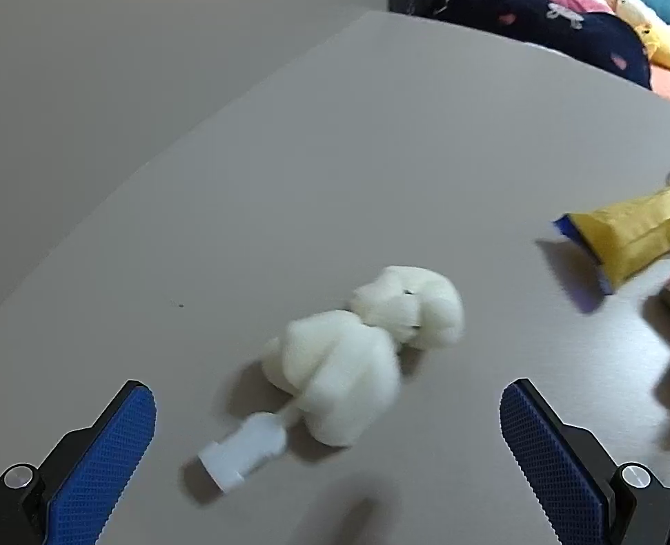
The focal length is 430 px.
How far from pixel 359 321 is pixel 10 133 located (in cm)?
19.3

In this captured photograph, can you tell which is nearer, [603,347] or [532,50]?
[603,347]

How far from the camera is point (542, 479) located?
3.21 inches

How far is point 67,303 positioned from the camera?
18.7cm

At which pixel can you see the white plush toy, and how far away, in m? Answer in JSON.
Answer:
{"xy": [363, 349], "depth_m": 0.137}

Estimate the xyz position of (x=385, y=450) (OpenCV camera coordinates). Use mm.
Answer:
(18, 63, 141)

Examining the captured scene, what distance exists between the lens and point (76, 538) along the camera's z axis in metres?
0.06

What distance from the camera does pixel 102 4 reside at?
171 millimetres

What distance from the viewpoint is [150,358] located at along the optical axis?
16.8 cm

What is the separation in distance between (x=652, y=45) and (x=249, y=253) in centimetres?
145.4

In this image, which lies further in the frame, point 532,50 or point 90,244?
point 532,50

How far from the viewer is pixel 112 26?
0.18 meters

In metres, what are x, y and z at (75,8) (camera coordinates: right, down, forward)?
(-0.134, -0.138, 0.159)

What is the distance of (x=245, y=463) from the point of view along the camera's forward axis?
12.9 centimetres

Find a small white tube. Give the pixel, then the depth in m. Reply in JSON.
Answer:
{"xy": [239, 456], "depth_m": 0.130}

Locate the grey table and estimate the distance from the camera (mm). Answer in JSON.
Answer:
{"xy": [121, 252], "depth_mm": 207}

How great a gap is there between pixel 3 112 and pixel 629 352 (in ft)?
1.03

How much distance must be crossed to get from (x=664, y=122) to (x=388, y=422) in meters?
0.34

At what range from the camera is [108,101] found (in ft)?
0.68

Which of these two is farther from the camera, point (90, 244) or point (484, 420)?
point (90, 244)
